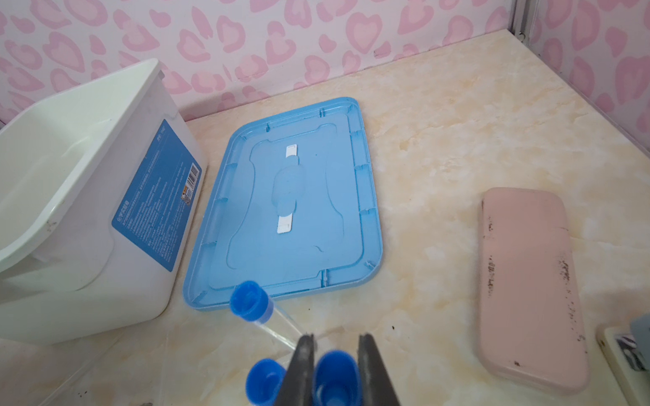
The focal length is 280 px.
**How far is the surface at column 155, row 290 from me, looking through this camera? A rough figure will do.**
Around 337 millimeters.

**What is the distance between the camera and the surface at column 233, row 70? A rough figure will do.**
Around 614 millimeters.

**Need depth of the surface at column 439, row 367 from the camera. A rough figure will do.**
Around 239 millimeters.

